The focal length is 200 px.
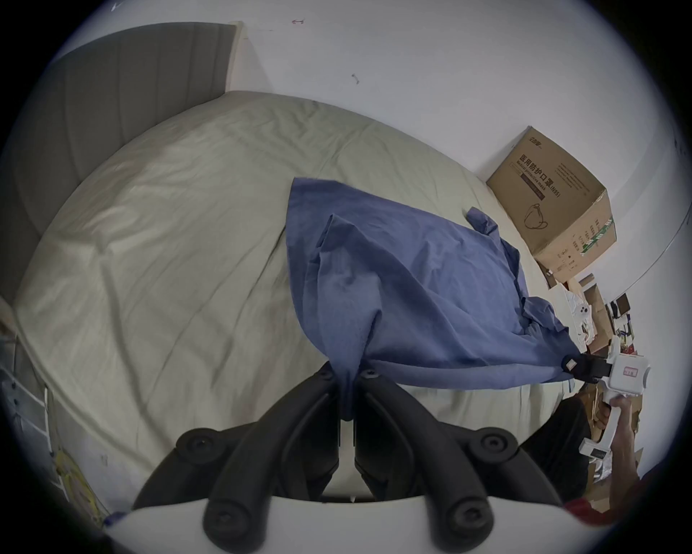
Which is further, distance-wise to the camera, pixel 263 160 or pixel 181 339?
pixel 263 160

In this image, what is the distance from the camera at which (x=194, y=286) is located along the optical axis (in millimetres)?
171

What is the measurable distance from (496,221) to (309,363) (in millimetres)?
783

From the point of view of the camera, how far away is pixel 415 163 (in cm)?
56.1

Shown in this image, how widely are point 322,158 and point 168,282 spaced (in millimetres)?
356

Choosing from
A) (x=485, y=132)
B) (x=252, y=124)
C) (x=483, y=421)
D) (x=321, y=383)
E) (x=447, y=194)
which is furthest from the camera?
(x=485, y=132)

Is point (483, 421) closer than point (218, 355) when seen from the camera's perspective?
No

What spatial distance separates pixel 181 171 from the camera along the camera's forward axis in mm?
242

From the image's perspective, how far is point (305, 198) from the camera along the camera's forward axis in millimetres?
284

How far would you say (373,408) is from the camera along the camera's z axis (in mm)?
71

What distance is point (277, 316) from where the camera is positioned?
18.9cm

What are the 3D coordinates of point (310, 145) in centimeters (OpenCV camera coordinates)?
(-8.2, -30.3, 39.9)

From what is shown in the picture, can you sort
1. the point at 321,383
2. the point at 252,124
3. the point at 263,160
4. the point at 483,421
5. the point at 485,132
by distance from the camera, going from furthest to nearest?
1. the point at 485,132
2. the point at 252,124
3. the point at 263,160
4. the point at 483,421
5. the point at 321,383

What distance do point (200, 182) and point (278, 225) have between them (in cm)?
16.2

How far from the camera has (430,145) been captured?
2.829 feet

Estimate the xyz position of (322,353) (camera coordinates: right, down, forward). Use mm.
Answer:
(-22, 71, 184)

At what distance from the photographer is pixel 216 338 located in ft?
0.510

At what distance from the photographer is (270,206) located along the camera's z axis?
0.261 m

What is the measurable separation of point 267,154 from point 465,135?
1036 millimetres

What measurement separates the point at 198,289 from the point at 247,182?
0.190 meters

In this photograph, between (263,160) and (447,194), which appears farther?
(447,194)

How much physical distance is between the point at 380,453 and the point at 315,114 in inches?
32.02

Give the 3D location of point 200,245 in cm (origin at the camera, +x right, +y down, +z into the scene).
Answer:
(-16.7, -3.7, 19.6)
